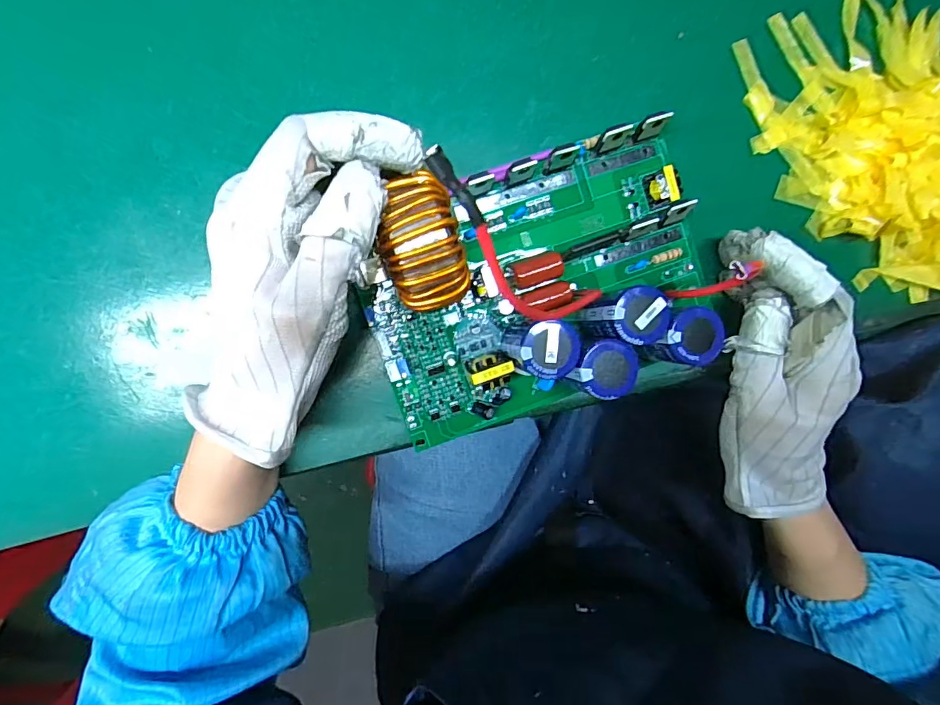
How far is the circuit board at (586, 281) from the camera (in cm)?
25.5
